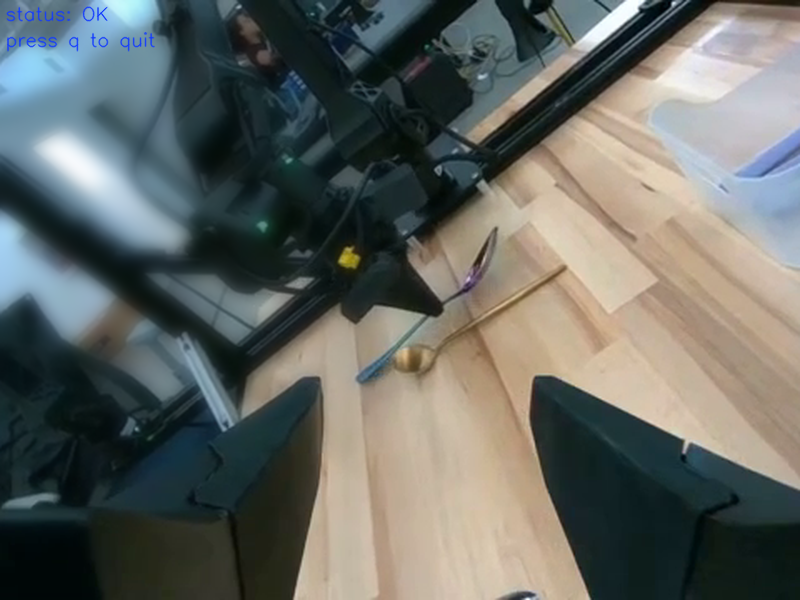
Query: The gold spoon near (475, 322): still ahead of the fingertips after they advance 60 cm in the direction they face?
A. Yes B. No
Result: B. No
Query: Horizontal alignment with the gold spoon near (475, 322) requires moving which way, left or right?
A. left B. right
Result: B. right
